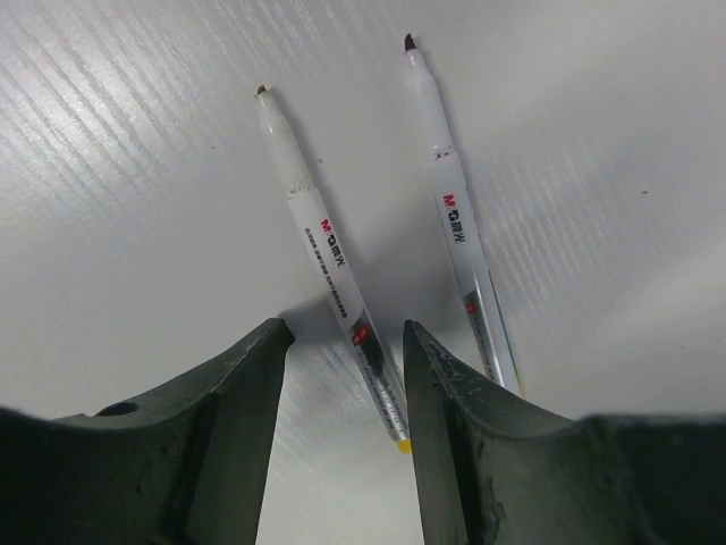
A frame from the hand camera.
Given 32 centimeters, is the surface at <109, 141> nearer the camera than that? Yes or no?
yes
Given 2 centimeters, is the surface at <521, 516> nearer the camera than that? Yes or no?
no
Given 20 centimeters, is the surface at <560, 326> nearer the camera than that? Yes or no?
yes
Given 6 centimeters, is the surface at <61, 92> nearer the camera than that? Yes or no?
no
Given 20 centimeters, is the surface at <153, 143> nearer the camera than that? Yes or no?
yes
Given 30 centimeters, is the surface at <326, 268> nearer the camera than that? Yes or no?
yes
